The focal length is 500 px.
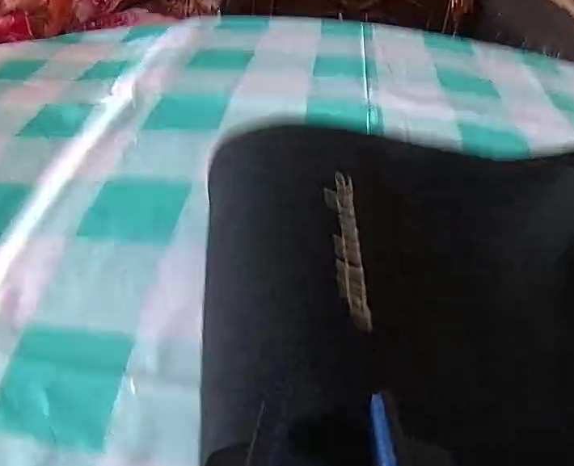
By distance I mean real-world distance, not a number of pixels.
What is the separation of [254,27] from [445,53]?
0.21 m

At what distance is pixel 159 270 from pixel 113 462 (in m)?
0.10

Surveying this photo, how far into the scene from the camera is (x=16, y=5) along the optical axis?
69.1 cm

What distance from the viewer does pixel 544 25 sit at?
0.75 meters

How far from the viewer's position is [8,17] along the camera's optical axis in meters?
0.67

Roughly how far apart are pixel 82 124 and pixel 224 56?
158 millimetres

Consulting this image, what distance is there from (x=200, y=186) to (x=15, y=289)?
0.398ft

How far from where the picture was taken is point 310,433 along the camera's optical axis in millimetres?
116

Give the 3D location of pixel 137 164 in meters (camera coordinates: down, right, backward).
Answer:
(-0.045, -0.096, -0.306)

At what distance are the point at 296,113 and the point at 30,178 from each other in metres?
0.19

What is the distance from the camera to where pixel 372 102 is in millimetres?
380

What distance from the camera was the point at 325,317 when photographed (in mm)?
144

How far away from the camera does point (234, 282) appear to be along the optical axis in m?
0.17

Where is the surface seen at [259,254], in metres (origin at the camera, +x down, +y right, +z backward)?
(0.007, -0.010, -0.170)

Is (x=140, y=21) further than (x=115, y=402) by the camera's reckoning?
Yes

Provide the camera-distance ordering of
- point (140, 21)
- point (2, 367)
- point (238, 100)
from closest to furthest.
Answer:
point (2, 367), point (238, 100), point (140, 21)

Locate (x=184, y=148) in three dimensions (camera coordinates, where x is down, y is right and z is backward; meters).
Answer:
(-0.057, -0.068, -0.320)

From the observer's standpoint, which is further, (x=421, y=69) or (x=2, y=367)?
(x=421, y=69)

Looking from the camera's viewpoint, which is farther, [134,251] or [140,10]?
[140,10]

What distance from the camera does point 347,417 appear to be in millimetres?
119

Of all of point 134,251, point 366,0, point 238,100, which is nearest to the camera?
point 134,251

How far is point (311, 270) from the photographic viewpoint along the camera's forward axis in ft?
0.52

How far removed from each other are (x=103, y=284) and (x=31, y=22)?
2.253 feet
